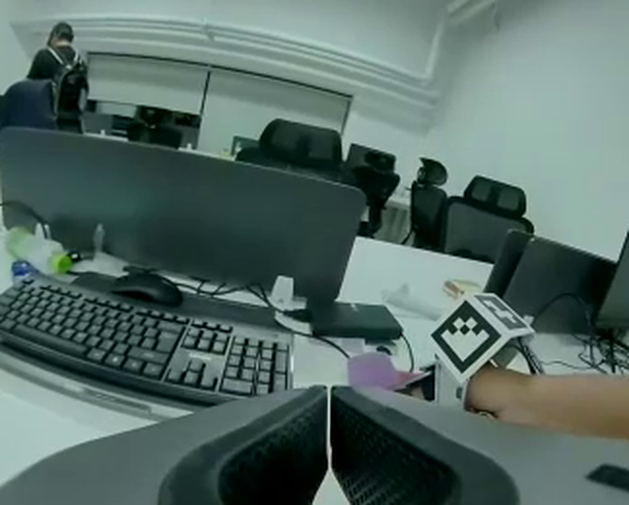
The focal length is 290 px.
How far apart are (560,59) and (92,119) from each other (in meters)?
4.724

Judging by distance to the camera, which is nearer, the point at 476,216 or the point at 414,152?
the point at 476,216

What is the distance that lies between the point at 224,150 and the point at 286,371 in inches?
138.55

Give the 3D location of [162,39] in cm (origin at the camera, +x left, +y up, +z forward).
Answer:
(177.4, 242.3, 270.6)

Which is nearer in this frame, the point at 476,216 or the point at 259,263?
the point at 259,263

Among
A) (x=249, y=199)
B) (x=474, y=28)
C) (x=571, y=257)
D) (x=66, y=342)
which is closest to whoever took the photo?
(x=66, y=342)

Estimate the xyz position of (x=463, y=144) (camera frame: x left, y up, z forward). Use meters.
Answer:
(-1.460, 1.064, 2.583)

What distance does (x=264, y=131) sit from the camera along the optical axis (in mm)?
1139

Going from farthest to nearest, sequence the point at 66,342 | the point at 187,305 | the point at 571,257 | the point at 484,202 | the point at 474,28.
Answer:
the point at 474,28, the point at 484,202, the point at 571,257, the point at 187,305, the point at 66,342

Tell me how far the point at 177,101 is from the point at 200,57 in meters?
0.619

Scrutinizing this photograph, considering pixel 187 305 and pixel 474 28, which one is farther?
pixel 474 28

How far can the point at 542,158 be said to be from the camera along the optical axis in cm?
163.7

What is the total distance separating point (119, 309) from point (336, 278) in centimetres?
38.3

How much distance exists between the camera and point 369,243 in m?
1.148

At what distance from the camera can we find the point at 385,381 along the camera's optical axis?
34.2 centimetres

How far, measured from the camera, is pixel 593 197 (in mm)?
1251

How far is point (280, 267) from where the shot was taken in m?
0.563

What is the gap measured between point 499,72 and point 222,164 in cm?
284.1

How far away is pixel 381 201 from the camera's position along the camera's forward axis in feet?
9.057

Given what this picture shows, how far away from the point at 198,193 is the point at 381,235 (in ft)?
10.006

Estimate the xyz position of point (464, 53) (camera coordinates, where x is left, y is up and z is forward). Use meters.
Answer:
(-1.676, 2.242, 2.663)

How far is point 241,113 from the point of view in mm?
3301

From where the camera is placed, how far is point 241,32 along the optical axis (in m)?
2.406
